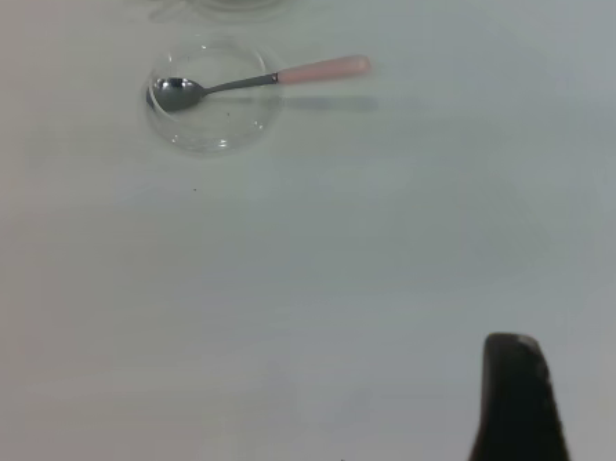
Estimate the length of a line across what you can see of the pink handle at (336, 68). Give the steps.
Actual size ≈ 6.2 cm
Edges: (277, 78), (369, 63)
Size in pixels = √((369 - 277)² + (78 - 63)²) = 93 px
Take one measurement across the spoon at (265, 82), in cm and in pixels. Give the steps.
Actual size ≈ 13.8 cm
Edges: (154, 96), (368, 70)
Size in pixels = √((368 - 154)² + (96 - 70)²) = 216 px
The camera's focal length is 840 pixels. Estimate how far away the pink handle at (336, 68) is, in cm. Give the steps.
Depth = focal length · actual size / size in pixels = 840 · 6.2 / 93 = 56.0 cm
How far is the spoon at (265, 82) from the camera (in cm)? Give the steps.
Depth = focal length · actual size / size in pixels = 840 · 13.8 / 216 = 53.7 cm
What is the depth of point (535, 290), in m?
0.478
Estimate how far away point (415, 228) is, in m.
0.497
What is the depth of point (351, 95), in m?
0.542
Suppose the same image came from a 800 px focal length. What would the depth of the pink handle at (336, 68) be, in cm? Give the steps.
Depth = focal length · actual size / size in pixels = 800 · 6.2 / 93 = 53.3 cm
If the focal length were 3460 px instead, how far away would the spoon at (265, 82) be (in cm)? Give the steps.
Depth = focal length · actual size / size in pixels = 3460 · 13.8 / 216 = 221.1 cm
